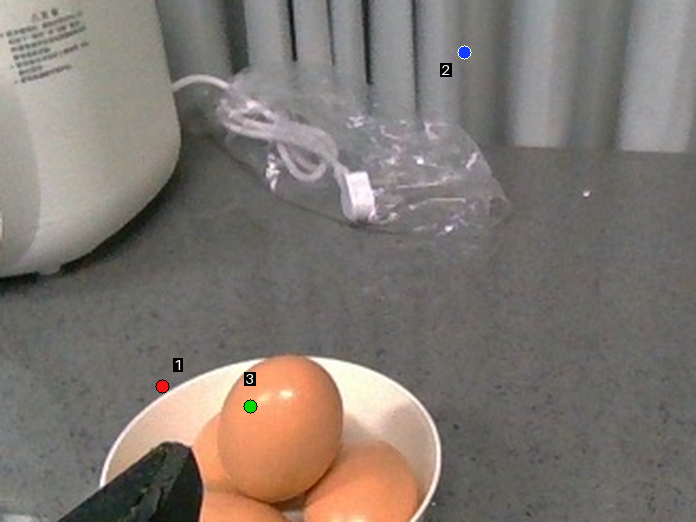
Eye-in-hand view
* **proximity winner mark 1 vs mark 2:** mark 1
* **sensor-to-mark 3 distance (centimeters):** 28.7
